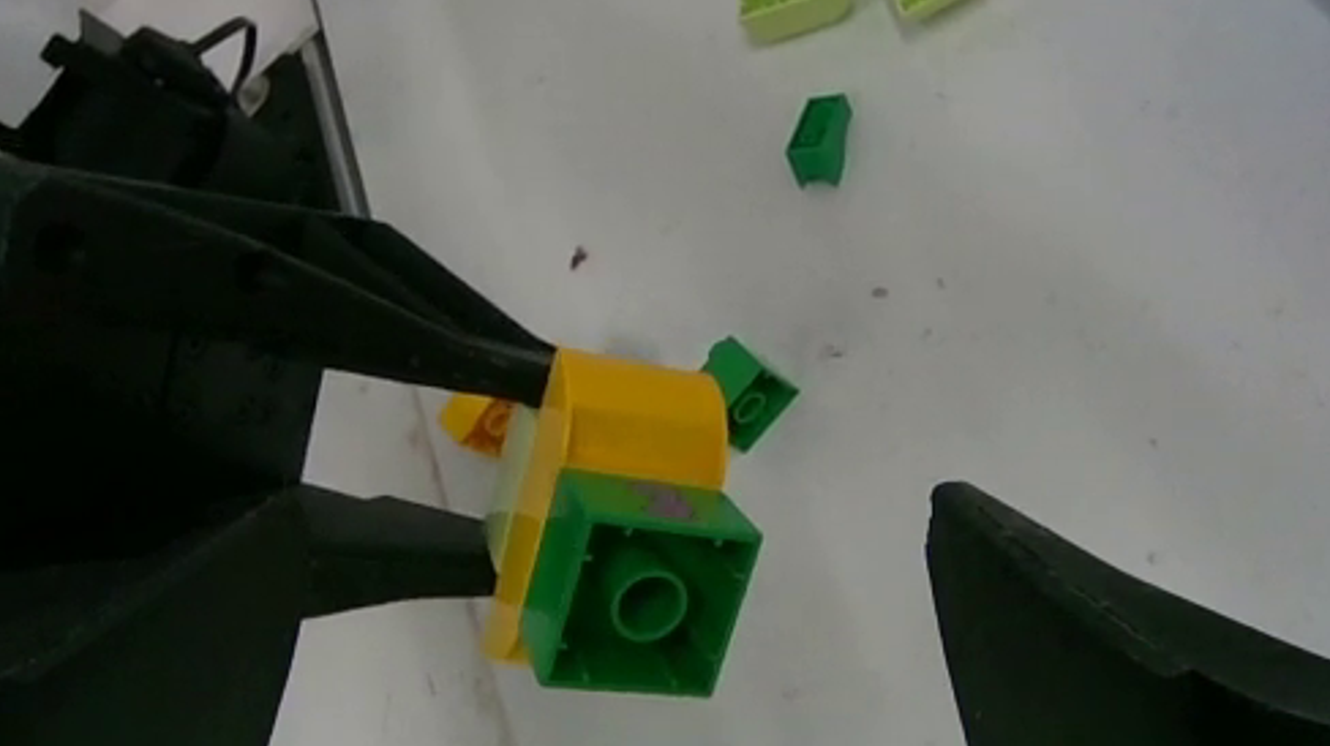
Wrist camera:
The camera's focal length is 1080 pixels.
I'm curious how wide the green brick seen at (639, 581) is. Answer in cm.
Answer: 3
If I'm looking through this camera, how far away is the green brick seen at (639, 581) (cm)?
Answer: 18
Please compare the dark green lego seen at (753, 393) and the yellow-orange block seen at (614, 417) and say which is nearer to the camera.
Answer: yellow-orange block
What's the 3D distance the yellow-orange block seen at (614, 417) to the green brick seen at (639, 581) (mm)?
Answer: 30
